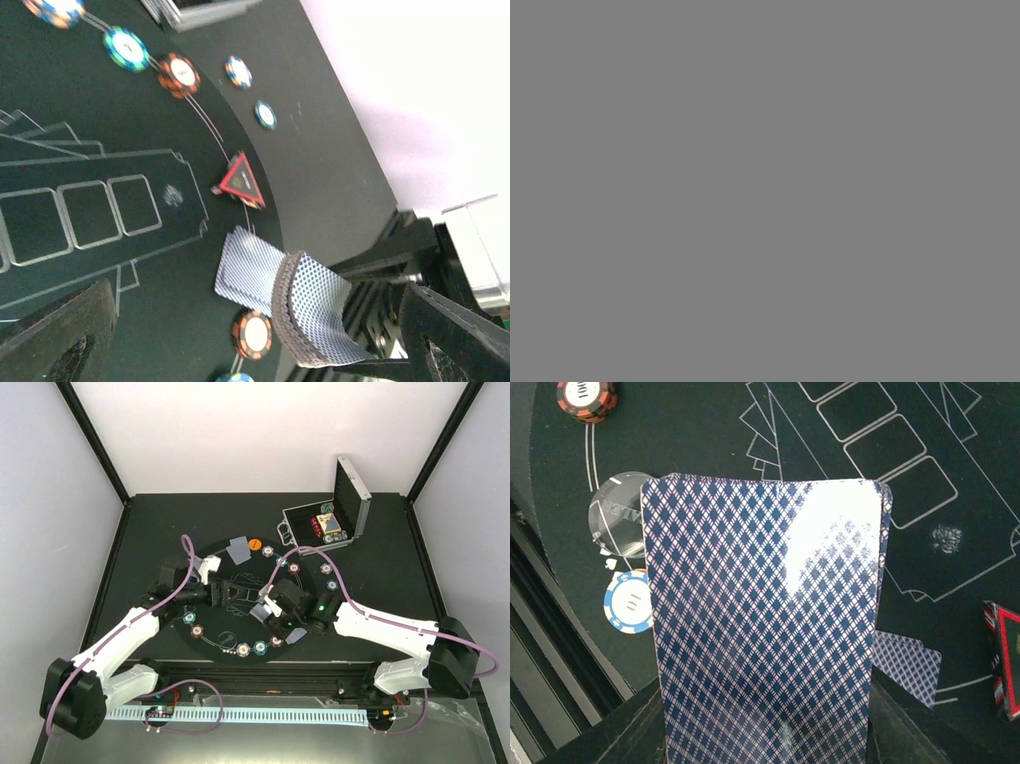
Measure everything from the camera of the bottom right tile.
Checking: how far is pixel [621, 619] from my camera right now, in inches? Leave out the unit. 7.8
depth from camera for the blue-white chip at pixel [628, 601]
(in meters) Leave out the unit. 0.198
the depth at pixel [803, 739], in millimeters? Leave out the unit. 80
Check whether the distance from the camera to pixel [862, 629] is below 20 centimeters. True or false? true
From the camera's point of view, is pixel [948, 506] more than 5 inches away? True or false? true
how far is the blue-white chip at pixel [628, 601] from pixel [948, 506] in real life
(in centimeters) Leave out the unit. 21.5
